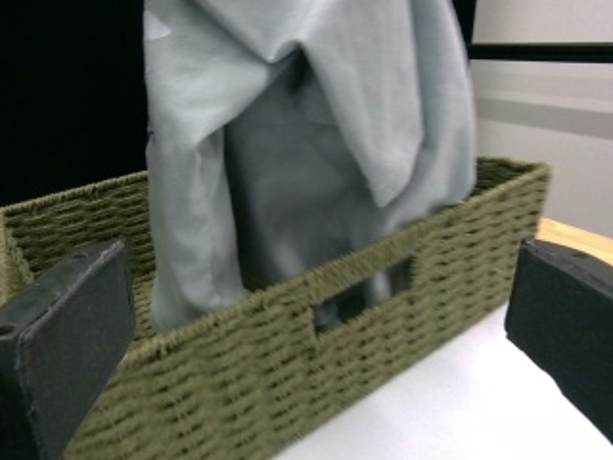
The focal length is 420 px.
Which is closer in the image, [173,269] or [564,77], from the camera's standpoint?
[173,269]

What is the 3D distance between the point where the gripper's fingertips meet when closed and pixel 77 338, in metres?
0.061

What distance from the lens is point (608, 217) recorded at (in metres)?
1.373

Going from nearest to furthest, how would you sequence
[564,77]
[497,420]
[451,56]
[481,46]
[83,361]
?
[83,361], [451,56], [497,420], [481,46], [564,77]

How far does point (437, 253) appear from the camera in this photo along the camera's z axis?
0.283 m

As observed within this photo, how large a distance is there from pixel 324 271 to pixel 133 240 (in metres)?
0.263

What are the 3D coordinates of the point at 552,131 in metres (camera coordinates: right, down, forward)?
(0.808, -0.325, 1.411)

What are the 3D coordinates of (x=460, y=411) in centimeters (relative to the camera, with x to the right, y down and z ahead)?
(10.1, 12.0, 28.0)

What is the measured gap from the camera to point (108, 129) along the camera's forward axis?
764 millimetres

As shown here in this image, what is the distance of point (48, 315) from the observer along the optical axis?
61 millimetres

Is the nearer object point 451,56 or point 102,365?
point 102,365

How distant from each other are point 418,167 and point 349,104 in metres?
0.068

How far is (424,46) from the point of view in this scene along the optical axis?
0.221 metres

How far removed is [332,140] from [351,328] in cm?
11.5

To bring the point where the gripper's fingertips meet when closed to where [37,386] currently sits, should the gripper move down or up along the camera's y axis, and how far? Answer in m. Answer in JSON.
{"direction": "down", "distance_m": 0.016}

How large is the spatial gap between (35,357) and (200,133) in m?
0.133

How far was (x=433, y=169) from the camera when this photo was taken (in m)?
0.241

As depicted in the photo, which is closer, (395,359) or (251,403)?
(251,403)

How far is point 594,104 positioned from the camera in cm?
129.6

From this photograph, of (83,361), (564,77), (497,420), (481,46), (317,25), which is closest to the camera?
(83,361)

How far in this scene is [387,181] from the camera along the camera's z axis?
219mm

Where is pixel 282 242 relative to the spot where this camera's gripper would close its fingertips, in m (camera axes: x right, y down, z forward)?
(-0.017, 0.001, 0.136)

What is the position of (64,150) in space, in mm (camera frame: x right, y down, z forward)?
(-438, -144, 724)

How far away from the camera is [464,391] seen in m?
0.294

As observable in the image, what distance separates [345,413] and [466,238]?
0.146 meters

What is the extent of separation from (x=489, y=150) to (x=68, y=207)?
5.099 ft

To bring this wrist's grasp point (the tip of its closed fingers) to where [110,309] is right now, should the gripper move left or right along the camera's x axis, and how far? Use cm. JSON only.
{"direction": "left", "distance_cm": 4.2}
